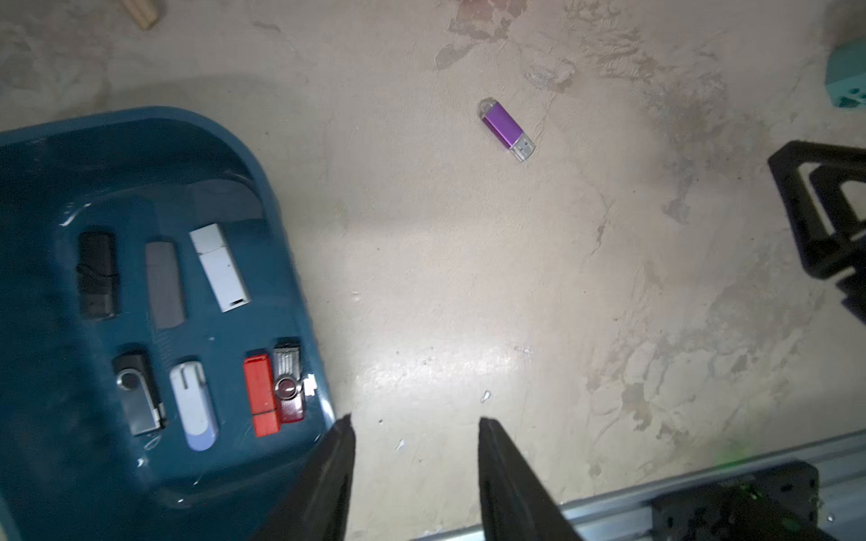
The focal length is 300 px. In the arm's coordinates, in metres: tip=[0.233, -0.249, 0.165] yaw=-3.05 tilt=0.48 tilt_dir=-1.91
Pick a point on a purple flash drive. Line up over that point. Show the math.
Purple flash drive: pixel (494, 115)
Spot straight below the gripper: (381, 323)
Offset right in the picture ≈ 0.091 m
Offset up in the picture ≈ 0.156 m
Picture right, in the arm's axes = (cos(yaw), sin(yaw)) = (cos(-3.05), sin(-3.05)) = (-0.996, -0.091)
Picture up, in the arm's axes = (-sin(yaw), cos(yaw)) = (0.091, -0.996)
Move = offset right · picture right + offset up · picture up = 0.091 · (-0.996, -0.091) + 0.156 · (0.091, -0.996) = (-0.076, -0.164) m
Goal = tip + move = (0.233, -0.249) + (-0.076, -0.164) = (0.157, -0.413) m
Distance to move = √((-0.076)² + (-0.164)²) = 0.181 m
Already lined up (within 0.02 m)? 0.181 ≥ 0.02, so no
